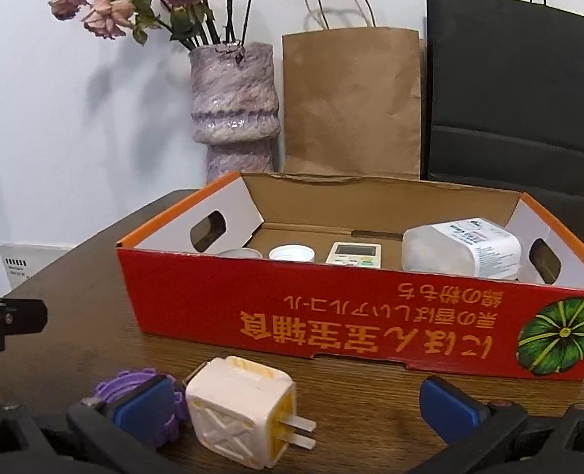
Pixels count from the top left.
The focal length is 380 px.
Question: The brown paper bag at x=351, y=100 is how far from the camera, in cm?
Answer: About 51.2 centimetres

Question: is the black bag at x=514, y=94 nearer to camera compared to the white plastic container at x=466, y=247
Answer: Nope

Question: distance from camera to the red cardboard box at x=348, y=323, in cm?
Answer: About 21.1 centimetres

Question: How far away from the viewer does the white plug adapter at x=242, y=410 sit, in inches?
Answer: About 5.6 inches

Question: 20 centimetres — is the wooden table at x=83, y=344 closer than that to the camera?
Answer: Nope

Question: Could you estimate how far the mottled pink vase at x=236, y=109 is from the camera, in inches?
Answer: About 19.8 inches

